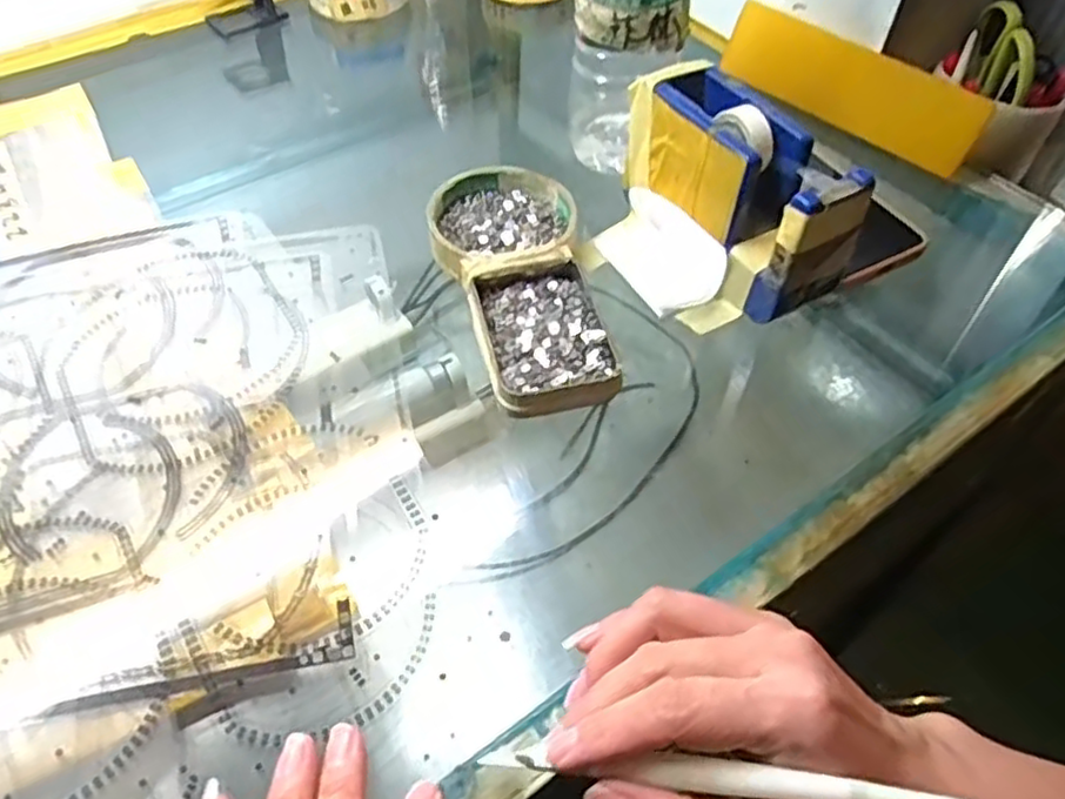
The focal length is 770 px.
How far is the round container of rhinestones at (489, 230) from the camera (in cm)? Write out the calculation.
Endpoints: (431, 244), (573, 198)
Actual span ≈ 8.4 cm
Apparent span = √((573 − 431)² + (244 − 198)²) = 149 px
Distance = focal length × actual span ÷ apparent span = 770 × 8.4 ÷ 149 = 43.4 cm
